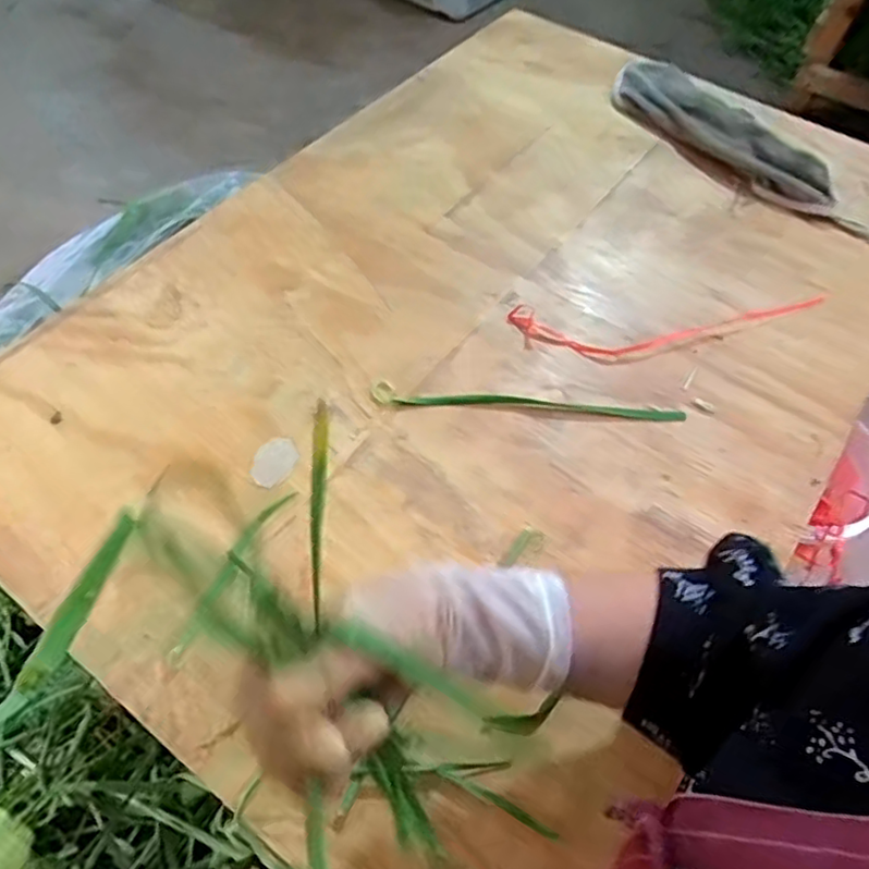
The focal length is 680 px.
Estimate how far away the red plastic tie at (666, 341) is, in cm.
62.2
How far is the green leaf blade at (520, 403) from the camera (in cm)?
56.1
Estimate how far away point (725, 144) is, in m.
0.777
